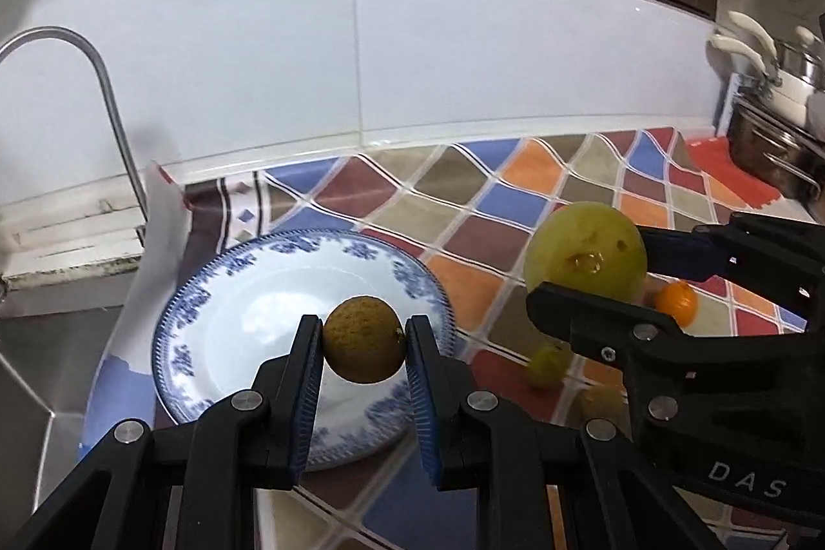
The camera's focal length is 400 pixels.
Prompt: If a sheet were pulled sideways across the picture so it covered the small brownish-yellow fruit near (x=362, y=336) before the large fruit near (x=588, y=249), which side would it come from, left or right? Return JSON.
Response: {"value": "left"}

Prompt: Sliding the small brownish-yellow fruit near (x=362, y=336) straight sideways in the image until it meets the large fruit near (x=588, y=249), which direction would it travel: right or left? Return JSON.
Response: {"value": "right"}

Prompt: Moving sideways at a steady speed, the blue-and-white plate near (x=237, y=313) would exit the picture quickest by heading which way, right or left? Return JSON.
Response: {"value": "left"}

